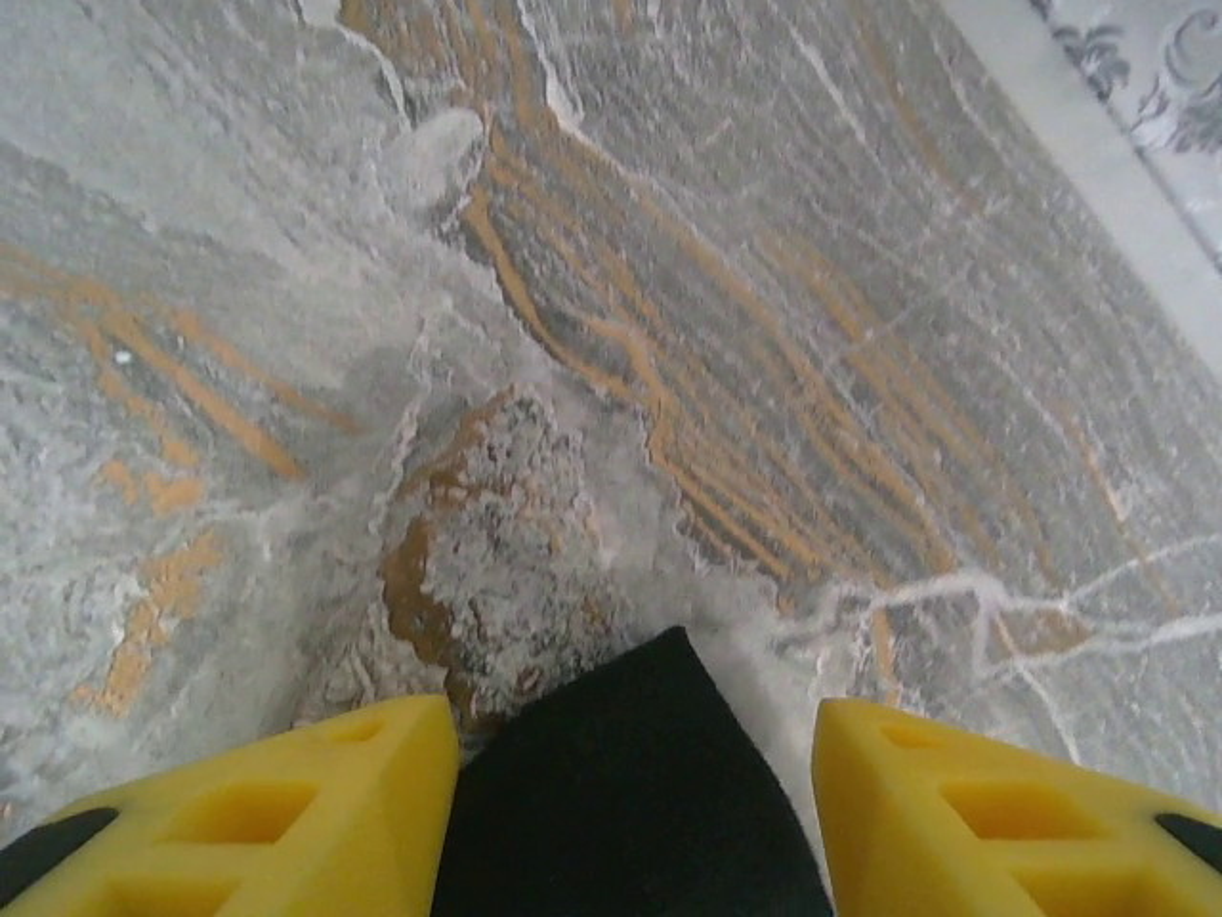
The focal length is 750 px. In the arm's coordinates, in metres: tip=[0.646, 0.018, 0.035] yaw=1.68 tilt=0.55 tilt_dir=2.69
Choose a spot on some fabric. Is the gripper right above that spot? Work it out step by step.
Fabric: pixel (625, 801)
Where the gripper would land: (619, 729)
Gap right in the image ~ 0.000 m
Gap up in the image ~ -0.009 m
Image right, in the arm's axes = (cos(yaw), sin(yaw)) = (cos(1.68), sin(1.68)) = (-0.109, 0.994)
Image up, in the arm's axes = (-sin(yaw), cos(yaw)) = (-0.994, -0.109)
Move = gap right * image right + gap up * image up = 0.000 * (-0.109, 0.994) + (-0.009) * (-0.994, -0.109) = (0.009, 0.001) m
Target = tip + move = (0.646, 0.018) + (0.009, 0.001) = (0.655, 0.019) m
Length of the move = sqrt(0.009**2 + 0.001**2) = 0.009 m
Lined up (within 0.02 m)? 0.009 < 0.02, so yes
